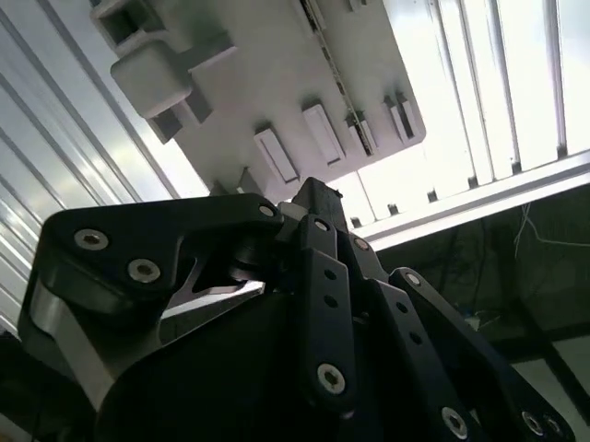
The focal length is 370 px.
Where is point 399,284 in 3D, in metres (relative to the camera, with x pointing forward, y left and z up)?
(0.119, -0.034, -0.021)

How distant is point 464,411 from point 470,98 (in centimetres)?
30.4

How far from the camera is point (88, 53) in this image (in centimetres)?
30.4

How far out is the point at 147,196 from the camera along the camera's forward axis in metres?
0.376

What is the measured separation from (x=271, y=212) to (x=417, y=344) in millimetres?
59

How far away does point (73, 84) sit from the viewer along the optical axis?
318 millimetres

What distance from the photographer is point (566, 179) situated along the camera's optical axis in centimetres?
34.5

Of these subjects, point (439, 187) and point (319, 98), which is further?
point (439, 187)

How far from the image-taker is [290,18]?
27.9cm

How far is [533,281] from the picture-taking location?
4.651 ft

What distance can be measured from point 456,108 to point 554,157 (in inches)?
4.27

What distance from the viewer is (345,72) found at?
29.6 cm

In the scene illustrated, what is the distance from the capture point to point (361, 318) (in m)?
0.100

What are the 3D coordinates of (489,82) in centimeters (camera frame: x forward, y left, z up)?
(30.4, -16.5, 11.4)

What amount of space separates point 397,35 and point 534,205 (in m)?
1.226

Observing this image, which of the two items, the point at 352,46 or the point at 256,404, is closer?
the point at 256,404

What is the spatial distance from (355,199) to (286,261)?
26.6 centimetres

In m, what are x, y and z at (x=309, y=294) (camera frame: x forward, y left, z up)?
(0.083, -0.004, -0.017)

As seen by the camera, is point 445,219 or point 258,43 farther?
point 445,219

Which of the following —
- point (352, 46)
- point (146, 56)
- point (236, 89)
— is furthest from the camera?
point (236, 89)

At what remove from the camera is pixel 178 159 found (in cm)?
35.3

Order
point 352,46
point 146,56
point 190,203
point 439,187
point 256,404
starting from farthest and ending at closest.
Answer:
point 439,187
point 352,46
point 146,56
point 190,203
point 256,404

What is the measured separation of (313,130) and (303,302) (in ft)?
0.827
